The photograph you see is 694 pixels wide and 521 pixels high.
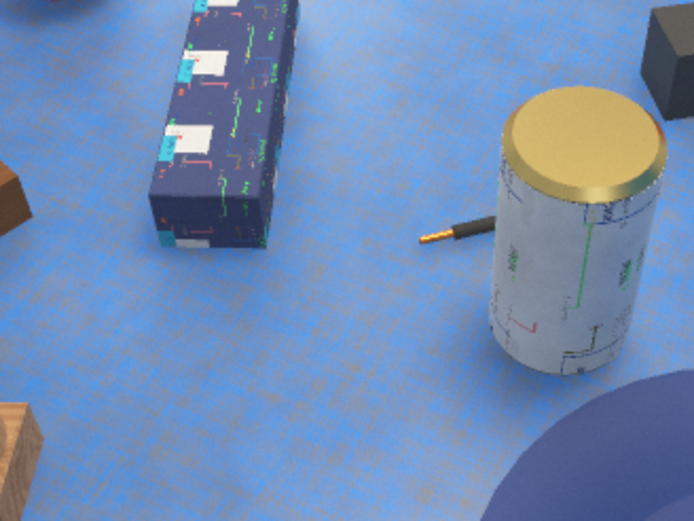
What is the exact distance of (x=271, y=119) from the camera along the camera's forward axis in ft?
1.972

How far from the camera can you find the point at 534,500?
477 mm

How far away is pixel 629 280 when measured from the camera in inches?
19.28

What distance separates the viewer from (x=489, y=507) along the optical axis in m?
0.473

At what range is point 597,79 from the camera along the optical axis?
0.663 meters

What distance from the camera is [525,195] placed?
0.455 meters

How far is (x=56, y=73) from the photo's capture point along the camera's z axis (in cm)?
68.5

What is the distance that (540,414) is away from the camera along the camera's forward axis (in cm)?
52.1

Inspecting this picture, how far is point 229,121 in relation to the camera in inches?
23.49
